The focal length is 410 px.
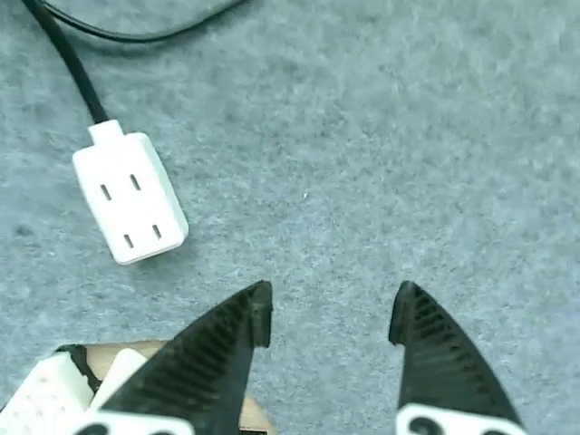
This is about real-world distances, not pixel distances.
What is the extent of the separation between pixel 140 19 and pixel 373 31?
0.10 meters

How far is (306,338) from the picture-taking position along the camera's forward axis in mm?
210

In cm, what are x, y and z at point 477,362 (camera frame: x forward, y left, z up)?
(8.9, -3.9, -3.2)

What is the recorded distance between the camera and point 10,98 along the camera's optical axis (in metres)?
0.16

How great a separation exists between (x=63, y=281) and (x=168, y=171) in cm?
6.9

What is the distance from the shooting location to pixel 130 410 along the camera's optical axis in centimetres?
7.7

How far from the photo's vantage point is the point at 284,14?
0.17m

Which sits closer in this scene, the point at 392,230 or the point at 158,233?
the point at 158,233

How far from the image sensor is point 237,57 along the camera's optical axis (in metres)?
0.17

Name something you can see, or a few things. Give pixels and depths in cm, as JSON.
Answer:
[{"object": "outlet socket", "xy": [130, 195], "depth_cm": 16.3}]

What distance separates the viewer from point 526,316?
0.743ft

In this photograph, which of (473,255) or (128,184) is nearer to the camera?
(128,184)

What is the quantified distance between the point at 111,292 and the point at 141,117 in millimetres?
81

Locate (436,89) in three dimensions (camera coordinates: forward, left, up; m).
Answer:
(0.186, -0.062, 0.058)

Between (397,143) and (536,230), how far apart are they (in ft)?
0.30

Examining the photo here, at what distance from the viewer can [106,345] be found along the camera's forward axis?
195 mm

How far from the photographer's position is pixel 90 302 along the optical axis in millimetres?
188
